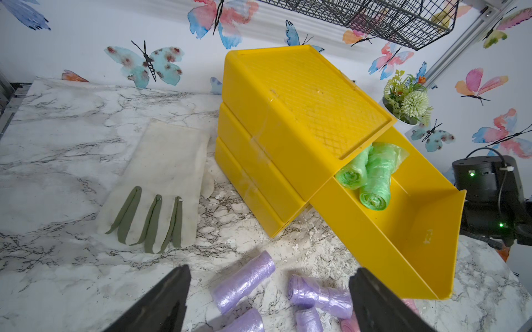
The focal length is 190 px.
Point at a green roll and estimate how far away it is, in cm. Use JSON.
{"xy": [386, 156], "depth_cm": 26.4}
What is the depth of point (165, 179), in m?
0.353
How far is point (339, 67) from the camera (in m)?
0.592
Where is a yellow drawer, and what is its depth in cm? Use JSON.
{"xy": [279, 192], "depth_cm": 27.1}
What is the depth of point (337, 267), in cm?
36.9
